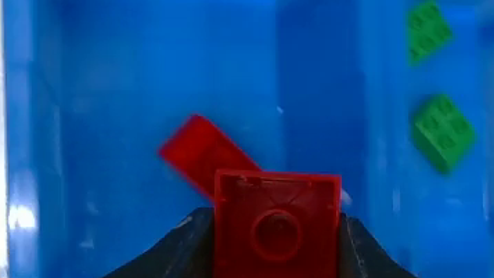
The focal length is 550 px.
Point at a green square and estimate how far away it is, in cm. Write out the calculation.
Location: (443, 133)
Endpoints: (419, 110), (463, 154)
Apparent size = sqrt((463 - 419)^2 + (154 - 110)^2) = 62 px
Real size ≈ 4.3 cm
Distance from the camera = focal length * real size / apparent size = 550 * 4.3 / 62 = 38.1 cm
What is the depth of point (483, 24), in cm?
38.4
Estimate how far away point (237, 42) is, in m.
0.328
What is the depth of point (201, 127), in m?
0.297
